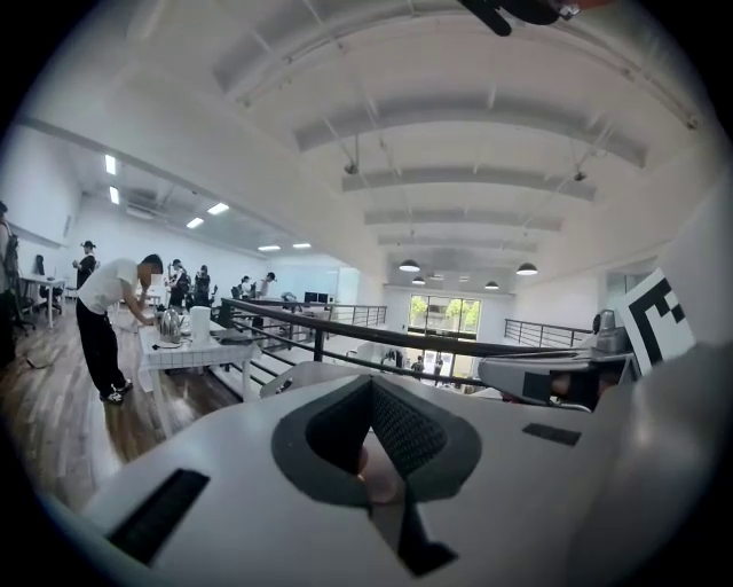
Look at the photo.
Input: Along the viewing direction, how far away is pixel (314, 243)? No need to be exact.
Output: 3.2 m
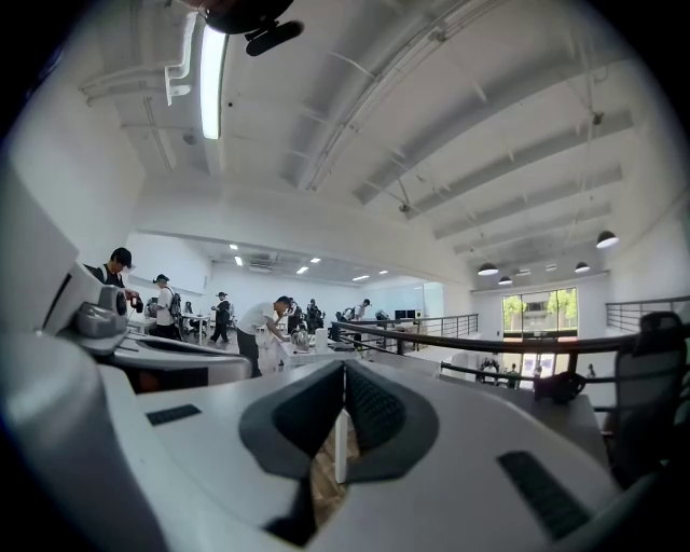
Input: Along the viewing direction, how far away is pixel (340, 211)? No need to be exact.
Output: 3.1 m
